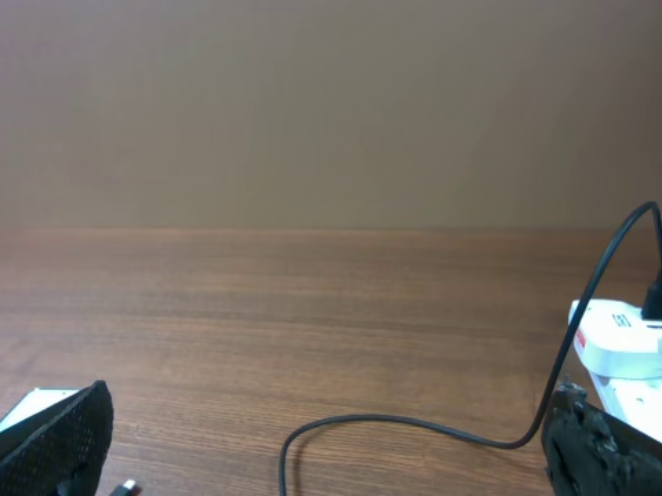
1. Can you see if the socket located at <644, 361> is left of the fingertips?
no
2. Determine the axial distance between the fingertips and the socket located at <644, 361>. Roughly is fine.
0.17 m
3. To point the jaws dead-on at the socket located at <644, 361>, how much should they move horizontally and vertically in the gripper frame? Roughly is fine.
right by 0.21 m, then down by 0.12 m
